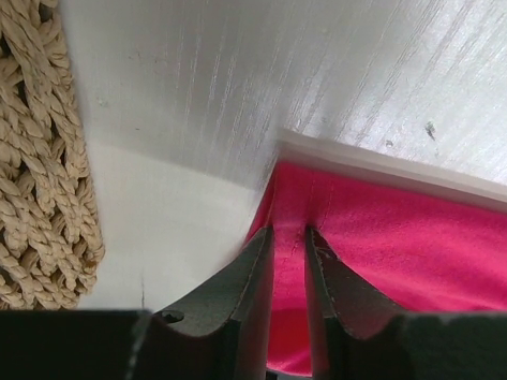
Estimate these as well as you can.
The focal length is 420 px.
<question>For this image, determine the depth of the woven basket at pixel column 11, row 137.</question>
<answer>about 10.2 centimeters</answer>
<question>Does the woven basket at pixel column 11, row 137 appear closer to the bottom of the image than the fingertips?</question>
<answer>no</answer>
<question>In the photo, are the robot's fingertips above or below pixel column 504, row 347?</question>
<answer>above</answer>
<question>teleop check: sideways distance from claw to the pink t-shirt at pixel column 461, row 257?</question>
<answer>right: 6.7 centimeters</answer>
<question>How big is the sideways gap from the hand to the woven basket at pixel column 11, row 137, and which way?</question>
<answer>left: 6.7 centimeters</answer>
